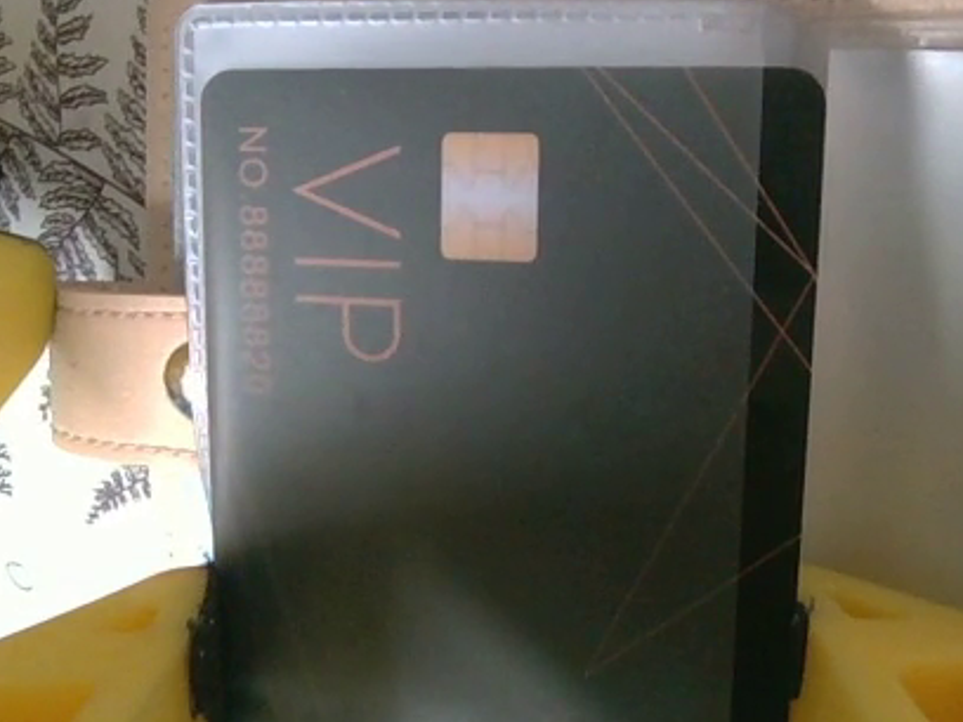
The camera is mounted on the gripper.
The fingertips will meet the dark numbered card @ (511, 300) after a gripper-frame move of 0 centimetres to the right, 4 centimetres up and 0 centimetres forward.
